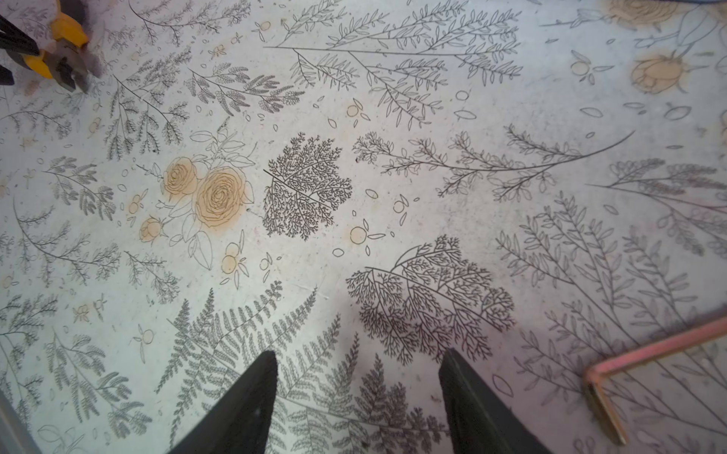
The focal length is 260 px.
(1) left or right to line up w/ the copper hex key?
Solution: Right.
